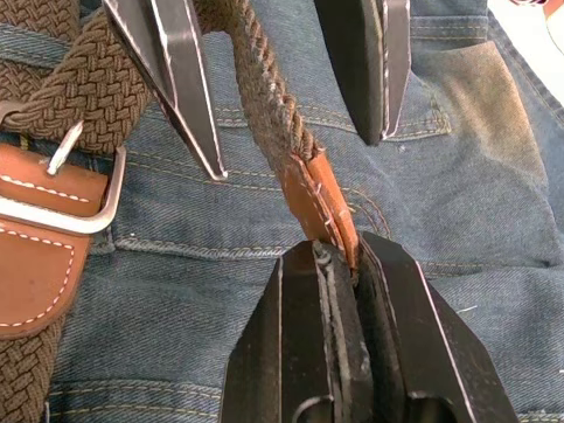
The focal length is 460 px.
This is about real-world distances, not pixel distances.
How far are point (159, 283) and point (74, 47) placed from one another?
0.071 meters

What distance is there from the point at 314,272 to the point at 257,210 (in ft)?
0.331

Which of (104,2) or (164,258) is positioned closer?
(104,2)

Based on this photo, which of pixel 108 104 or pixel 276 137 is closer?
pixel 276 137

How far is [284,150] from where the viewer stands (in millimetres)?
93

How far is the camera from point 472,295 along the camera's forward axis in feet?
0.655

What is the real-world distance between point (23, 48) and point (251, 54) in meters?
0.087

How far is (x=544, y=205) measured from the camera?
258 millimetres

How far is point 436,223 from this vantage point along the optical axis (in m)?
0.226

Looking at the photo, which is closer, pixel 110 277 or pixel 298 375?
pixel 298 375

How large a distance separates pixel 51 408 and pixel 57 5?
12.5cm

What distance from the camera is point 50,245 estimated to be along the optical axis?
0.123m

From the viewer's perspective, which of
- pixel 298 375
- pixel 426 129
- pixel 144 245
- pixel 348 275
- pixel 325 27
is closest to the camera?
pixel 298 375

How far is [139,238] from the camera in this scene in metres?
0.148

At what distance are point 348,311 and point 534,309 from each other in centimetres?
17.3

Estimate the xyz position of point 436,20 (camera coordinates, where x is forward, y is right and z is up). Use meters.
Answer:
(0.305, 0.104, 0.129)

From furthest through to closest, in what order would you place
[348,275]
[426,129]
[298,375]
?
[426,129] → [348,275] → [298,375]

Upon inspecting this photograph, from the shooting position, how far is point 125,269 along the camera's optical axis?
0.471 ft

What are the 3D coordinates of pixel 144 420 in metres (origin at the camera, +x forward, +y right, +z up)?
(0.123, -0.037, -0.056)

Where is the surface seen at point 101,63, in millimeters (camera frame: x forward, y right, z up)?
(129, -50, 41)

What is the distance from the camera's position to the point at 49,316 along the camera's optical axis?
0.117 m

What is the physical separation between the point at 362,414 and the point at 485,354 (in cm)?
2.0

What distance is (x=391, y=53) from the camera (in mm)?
97
